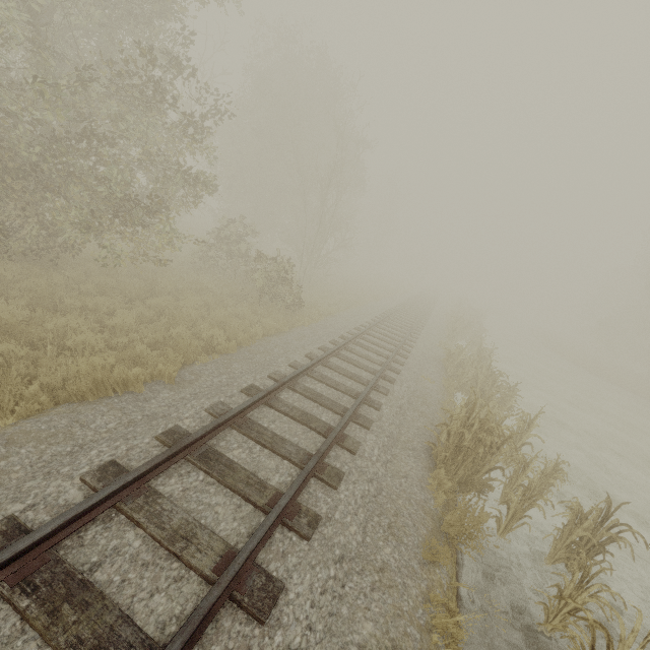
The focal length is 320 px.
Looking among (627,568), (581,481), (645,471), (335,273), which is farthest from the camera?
(335,273)

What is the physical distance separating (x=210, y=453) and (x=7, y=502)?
2.04 metres

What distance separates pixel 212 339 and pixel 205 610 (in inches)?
269

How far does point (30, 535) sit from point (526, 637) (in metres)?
6.11

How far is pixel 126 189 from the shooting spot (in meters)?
9.61

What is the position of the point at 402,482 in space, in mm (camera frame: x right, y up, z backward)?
(1347, -2737, -5633)

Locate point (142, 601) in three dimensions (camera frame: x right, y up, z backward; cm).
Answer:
(-157, -239, -280)

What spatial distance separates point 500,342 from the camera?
29859 mm

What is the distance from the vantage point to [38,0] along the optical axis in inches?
307

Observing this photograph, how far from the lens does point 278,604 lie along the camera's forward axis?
3.12m

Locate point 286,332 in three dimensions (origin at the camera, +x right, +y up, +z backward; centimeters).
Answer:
(-132, -26, -1128)

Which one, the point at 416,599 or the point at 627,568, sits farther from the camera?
the point at 627,568

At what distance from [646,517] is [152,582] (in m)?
12.3

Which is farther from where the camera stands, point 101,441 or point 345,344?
point 345,344

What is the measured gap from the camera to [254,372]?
24.2 ft

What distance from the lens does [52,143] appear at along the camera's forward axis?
8102 mm

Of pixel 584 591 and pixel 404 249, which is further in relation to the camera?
pixel 404 249

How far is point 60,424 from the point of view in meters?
4.44

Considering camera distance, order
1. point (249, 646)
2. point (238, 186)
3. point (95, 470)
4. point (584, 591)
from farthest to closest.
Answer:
point (238, 186) → point (584, 591) → point (95, 470) → point (249, 646)

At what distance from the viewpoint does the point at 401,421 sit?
7688 millimetres
